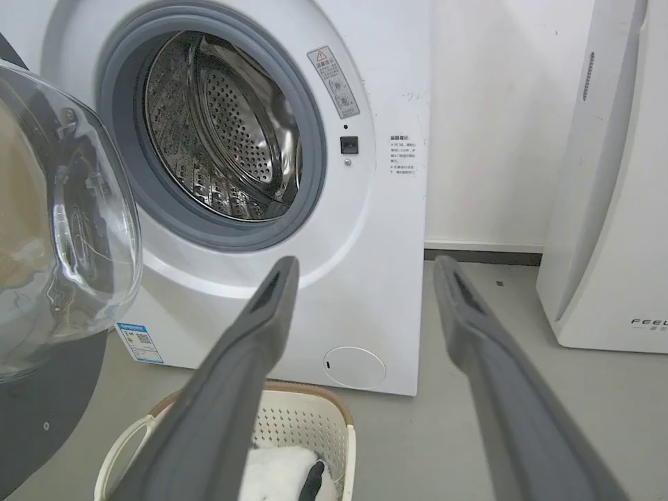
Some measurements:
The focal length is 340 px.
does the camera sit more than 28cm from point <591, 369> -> Yes
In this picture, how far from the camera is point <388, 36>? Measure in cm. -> 34.4cm
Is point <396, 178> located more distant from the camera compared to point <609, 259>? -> No
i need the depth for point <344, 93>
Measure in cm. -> 40.0cm
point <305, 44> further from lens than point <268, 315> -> Yes
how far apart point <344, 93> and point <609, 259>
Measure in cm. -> 53.3cm
